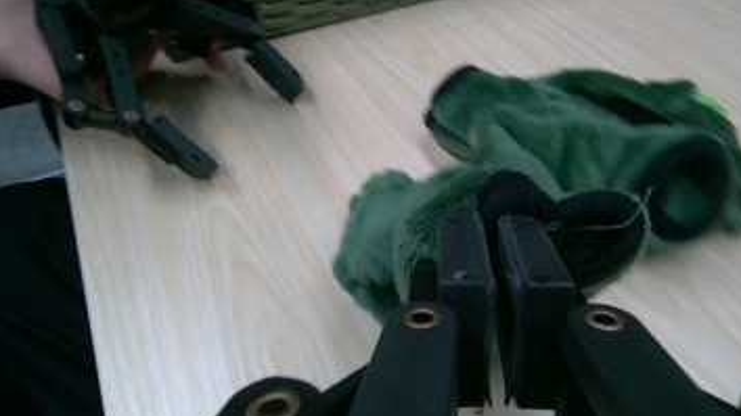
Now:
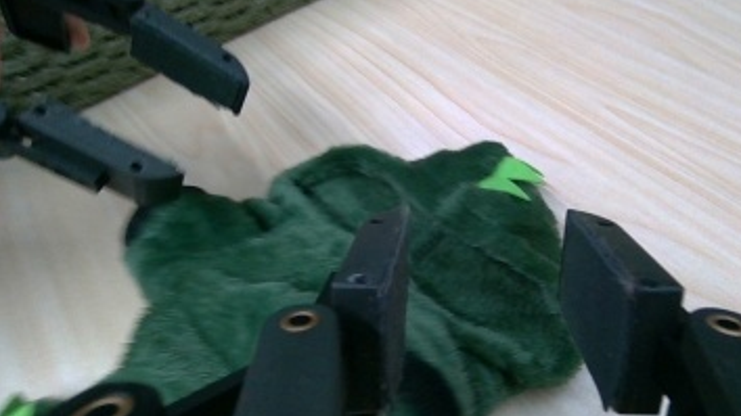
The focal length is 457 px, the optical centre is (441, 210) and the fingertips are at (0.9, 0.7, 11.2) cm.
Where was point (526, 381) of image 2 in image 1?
[729, 223]
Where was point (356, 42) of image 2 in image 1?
[539, 18]
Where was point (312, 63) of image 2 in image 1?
[506, 26]
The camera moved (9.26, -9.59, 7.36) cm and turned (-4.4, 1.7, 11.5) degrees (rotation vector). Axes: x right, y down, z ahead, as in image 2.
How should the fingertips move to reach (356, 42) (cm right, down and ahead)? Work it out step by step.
Match in image 1: (539, 18)
Lens distortion: small
With the camera's turn undone = (539, 18) rotated by (4.4, -1.7, -11.5) degrees = (483, -39)
Disparity in x = 483 - 356 = 127 px
Pixels from centre = 483 - 441 = 42 px
Depth = (focal length · move right - pixels from centre · move ahead) / disparity = (457 · 9.26 - 42 · 7.36) / 127 = (4231.82 - 309.12) / 127 = 3922.7 / 127 = 30.9 cm
Right of the camera = (x - centre x) · depth / focal length = (356 - 441) · 30.9 / 457 = -5.7 cm
Down from the camera = (y - centre y) · depth / focal length = (42 - 210) · 30.9 / 457 = -11.4 cm
Offset = (right, down, depth) - fingertips = (-5.7, -11.4, 30.9) - (0.9, 0.7, 11.2) = (-6.6, -12.1, 19.7) cm
Between the fingers? no
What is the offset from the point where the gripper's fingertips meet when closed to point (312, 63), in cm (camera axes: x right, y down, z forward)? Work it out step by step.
Match in image 1: (506, 26)
Lens distortion: small
With the camera's turn undone = (506, 26) rotated by (4.4, -1.7, -11.5) degrees = (452, -24)
Disparity in x = 452 - 312 = 140 px
Pixels from centre = 452 - 441 = 11 px
Depth = (focal length · move right - pixels from centre · move ahead) / disparity = (457 · 9.26 - 11 · 7.36) / 140 = (4231.82 - 80.96) / 140 = 4150.86 / 140 = 29.6 cm
Right of the camera = (x - centre x) · depth / focal length = (312 - 441) · 29.6 / 457 = -8.4 cm
Down from the camera = (y - centre y) · depth / focal length = (63 - 210) · 29.6 / 457 = -9.5 cm
Offset = (right, down, depth) - fingertips = (-8.4, -9.5, 29.6) - (0.9, 0.7, 11.2) = (-9.3, -10.2, 18.4) cm
Between the fingers? no
